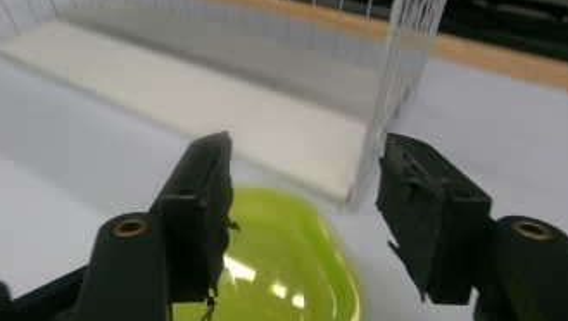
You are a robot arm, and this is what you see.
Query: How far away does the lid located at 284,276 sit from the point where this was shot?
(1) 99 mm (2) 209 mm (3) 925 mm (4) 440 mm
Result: 2
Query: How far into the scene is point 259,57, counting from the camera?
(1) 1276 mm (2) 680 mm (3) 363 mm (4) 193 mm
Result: 3
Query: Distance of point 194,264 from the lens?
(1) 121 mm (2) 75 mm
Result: 2
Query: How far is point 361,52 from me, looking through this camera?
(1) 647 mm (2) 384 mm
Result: 2
